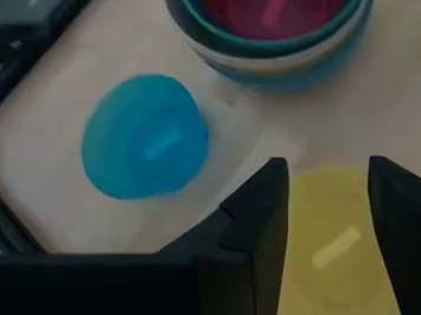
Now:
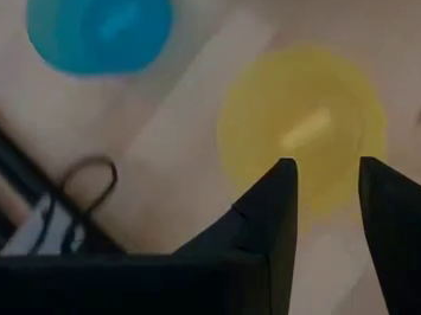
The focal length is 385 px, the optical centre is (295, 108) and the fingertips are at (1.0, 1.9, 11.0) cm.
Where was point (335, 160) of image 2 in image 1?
[363, 276]
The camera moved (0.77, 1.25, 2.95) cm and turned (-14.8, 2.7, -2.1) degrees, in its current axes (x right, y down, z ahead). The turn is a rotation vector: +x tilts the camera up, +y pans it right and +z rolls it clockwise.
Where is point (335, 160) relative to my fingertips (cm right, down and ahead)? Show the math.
Match in image 1: (363, 276)
Lens distortion: small
With the camera's turn undone = (363, 276) rotated by (14.8, -2.7, 2.1) degrees = (336, 169)
Shift in y = 169 − 160 = 9 px, too small to triangulate
Depth ≈ 30.4 cm
Right of the camera = (x − centre x) × depth / focal length = (335 − 295) × 30.4 / 385 = 3.2 cm
Down from the camera = (y − centre y) × depth / focal length = (160 − 108) × 30.4 / 385 = 4.1 cm
From the fingertips = (right, down, depth) − fingertips = (3.2, 4.1, 30.4) − (1.0, 1.9, 11.0) = (2.2, 2.2, 19.4) cm
Would the fingertips close on that exact spot? no
